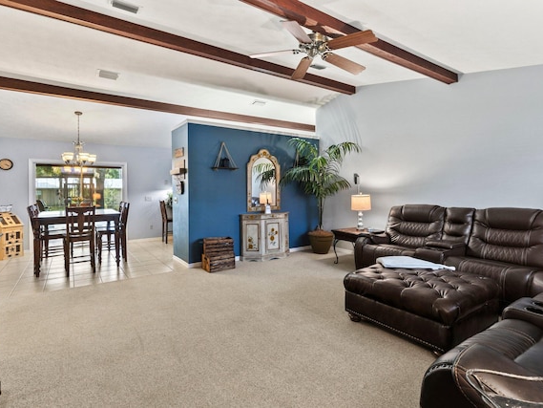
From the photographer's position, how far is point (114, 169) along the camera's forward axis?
754 cm

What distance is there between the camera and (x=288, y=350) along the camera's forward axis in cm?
233

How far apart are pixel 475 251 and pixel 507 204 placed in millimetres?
901

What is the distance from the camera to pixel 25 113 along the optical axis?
216 inches

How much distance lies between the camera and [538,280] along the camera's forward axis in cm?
286

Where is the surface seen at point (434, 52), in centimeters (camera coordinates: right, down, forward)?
(190, -177, 370)

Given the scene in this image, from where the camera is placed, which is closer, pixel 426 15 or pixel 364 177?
pixel 426 15

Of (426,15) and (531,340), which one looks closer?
(531,340)

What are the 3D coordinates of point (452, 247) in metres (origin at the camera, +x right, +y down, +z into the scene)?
(2.06, 0.50, 3.62)

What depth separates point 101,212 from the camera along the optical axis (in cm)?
538

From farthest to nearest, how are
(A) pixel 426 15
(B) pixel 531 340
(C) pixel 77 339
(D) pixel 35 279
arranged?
(D) pixel 35 279
(A) pixel 426 15
(C) pixel 77 339
(B) pixel 531 340

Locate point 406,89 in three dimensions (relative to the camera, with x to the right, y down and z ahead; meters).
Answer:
(2.13, -1.82, 5.02)

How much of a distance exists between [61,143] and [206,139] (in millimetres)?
4069

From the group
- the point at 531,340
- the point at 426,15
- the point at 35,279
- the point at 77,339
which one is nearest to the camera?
the point at 531,340

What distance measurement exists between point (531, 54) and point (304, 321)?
3.81 metres

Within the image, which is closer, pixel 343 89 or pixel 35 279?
pixel 35 279

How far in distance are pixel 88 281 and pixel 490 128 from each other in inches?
223

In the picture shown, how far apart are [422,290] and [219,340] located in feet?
5.28

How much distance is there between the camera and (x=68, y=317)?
114 inches

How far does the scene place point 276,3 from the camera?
2.64 metres

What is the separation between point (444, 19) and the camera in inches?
117

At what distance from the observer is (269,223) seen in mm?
5365

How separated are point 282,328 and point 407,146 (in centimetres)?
370
